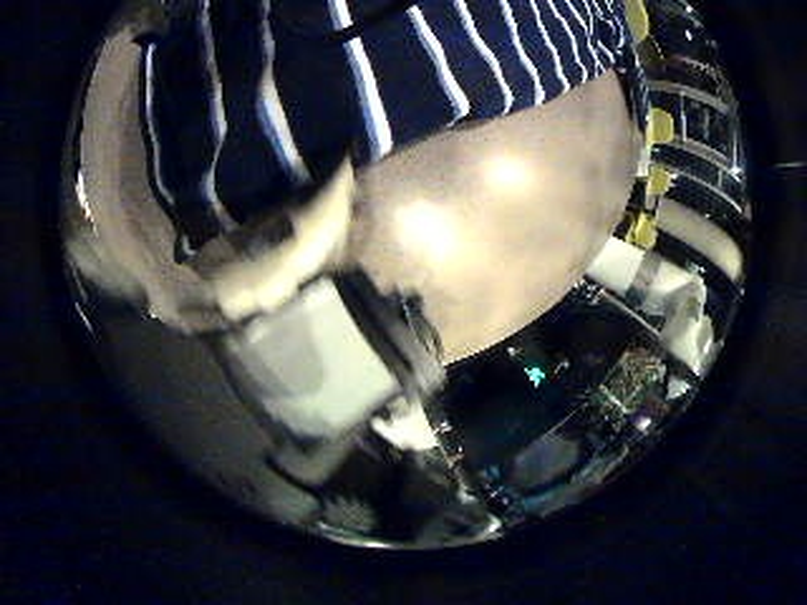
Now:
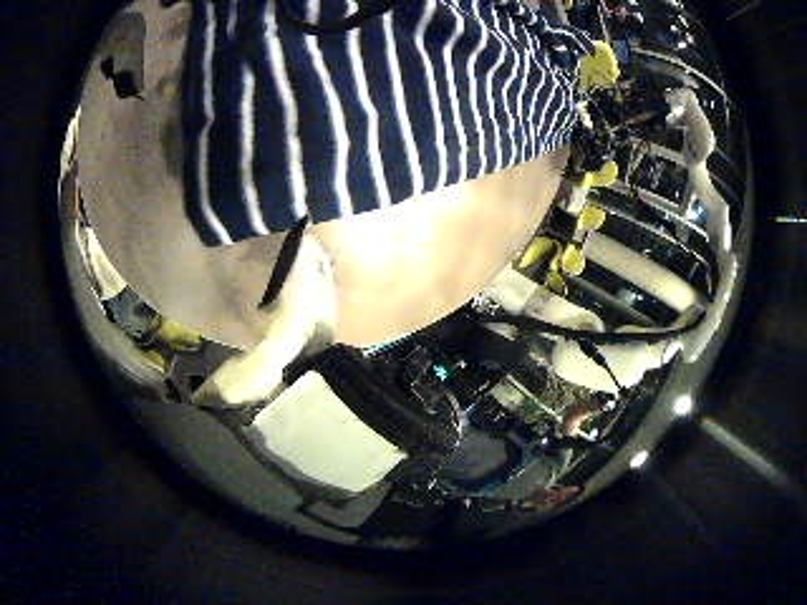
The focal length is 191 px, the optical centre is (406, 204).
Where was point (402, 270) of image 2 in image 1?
[520, 233]
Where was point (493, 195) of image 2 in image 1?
[606, 113]
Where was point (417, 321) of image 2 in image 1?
[526, 317]
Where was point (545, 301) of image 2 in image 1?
[656, 270]
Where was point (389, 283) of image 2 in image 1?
[501, 259]
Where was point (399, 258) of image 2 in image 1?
[517, 208]
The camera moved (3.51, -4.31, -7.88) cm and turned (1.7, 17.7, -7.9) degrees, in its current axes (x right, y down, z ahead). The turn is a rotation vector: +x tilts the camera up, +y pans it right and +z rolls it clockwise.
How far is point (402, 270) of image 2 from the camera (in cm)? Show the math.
In image 1: (520, 233)
Lens distortion: too large to triangulate
Estimated depth: about 19.6 cm
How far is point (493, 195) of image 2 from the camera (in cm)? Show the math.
In image 1: (606, 113)
Lens distortion: too large to triangulate
Estimated depth: about 23.8 cm
